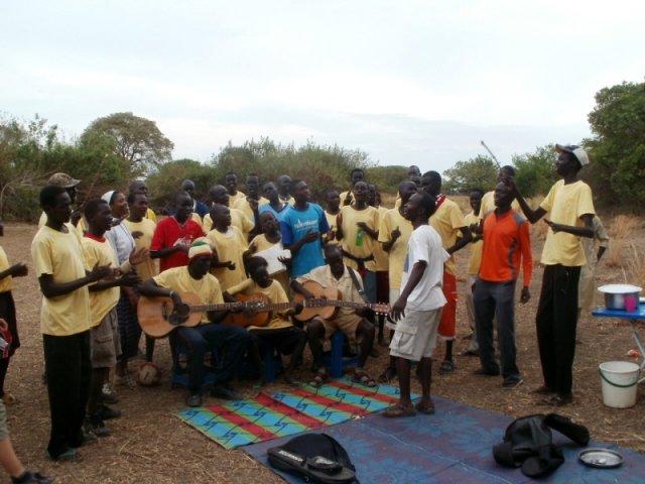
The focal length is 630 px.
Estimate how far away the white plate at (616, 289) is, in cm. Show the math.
Endpoints: (597, 288), (642, 288)
Physical span ≈ 39.3 cm
Apparent span = 642 - 597 = 45 px
Depth = focal length · physical span / apparent span = 630 · 39.3 / 45 = 550.2 cm
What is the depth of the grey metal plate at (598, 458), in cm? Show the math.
Endpoints: (578, 458), (623, 458)
Physical span ≈ 30.1 cm
Apparent span = 623 - 578 = 45 px
Depth = focal length · physical span / apparent span = 630 · 30.1 / 45 = 421.4 cm
